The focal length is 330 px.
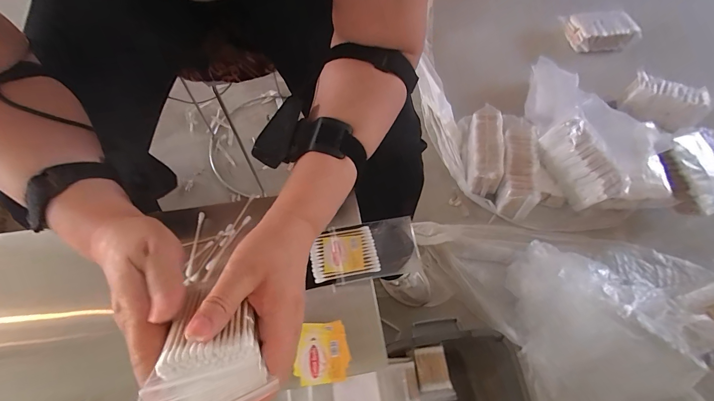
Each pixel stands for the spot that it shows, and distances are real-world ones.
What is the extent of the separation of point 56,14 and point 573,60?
1350 millimetres

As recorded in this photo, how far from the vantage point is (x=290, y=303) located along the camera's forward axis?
0.795 ft

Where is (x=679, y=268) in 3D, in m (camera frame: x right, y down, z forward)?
(0.822, 0.172, 0.844)

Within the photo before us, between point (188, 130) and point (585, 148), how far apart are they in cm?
103.4

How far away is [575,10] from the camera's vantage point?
113.7 cm

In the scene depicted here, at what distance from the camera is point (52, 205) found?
269 mm

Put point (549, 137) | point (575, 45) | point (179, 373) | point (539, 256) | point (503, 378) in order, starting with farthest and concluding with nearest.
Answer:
point (575, 45) > point (549, 137) > point (539, 256) > point (503, 378) > point (179, 373)

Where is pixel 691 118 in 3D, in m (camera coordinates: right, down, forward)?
(0.908, -0.222, 0.898)

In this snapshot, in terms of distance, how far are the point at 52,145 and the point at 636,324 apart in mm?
818

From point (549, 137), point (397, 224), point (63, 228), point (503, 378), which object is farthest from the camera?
point (549, 137)

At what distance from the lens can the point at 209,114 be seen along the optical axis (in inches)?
37.97

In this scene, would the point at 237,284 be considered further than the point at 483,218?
No

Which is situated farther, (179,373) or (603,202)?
(603,202)

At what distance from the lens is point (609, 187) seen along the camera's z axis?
2.499 feet

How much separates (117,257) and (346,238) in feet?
0.693

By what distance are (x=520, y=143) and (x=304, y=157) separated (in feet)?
2.446

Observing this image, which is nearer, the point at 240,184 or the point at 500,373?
the point at 500,373

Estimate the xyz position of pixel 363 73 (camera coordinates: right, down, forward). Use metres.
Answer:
(0.006, -0.122, 0.317)

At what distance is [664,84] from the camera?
941 millimetres

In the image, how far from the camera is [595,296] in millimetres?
581

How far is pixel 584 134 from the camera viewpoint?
0.800 m

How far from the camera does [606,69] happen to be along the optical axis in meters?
1.052

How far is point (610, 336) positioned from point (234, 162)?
92.3 cm
